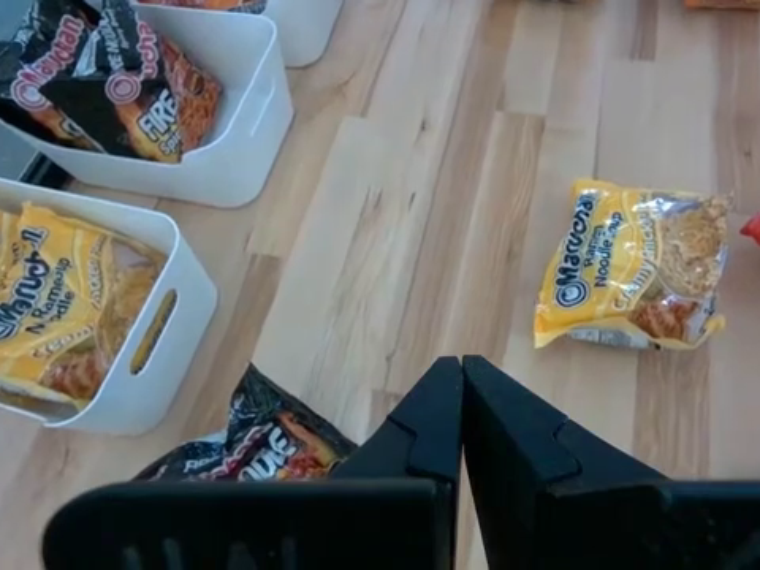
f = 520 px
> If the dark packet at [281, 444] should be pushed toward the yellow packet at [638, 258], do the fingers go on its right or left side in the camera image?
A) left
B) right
A)
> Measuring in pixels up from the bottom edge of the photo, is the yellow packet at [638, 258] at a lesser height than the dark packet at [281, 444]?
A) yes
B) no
B)
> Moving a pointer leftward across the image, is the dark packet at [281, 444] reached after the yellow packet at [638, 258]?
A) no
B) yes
B)
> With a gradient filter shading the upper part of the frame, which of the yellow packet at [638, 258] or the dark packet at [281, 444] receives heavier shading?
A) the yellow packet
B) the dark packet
A)
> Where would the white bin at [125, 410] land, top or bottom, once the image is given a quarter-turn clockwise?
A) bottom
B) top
B)
